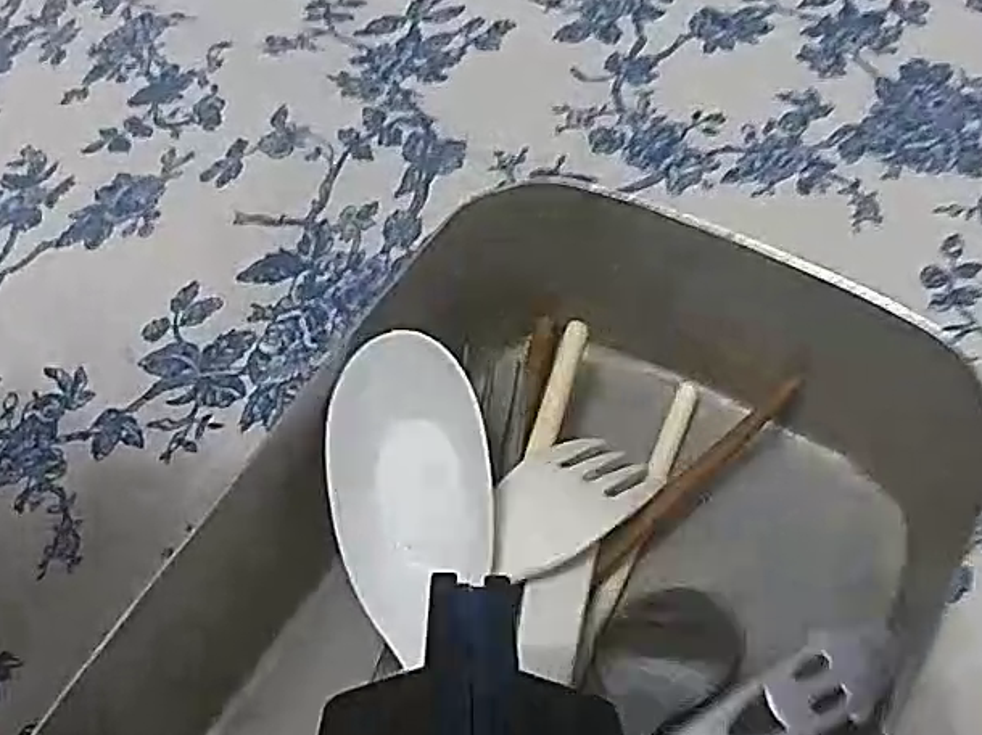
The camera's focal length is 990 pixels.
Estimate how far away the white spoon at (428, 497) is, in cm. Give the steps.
True size ≈ 3.1 cm
Edges: (331, 507), (491, 492)
Size in pixels = sqrt((491 - 331)^2 + (507 - 492)^2) = 161 px
Distance = focal length * true size / size in pixels = 990 * 3.1 / 161 = 19.1 cm
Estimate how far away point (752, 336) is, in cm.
21.3
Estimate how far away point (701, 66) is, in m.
0.313
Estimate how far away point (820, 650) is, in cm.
18.7
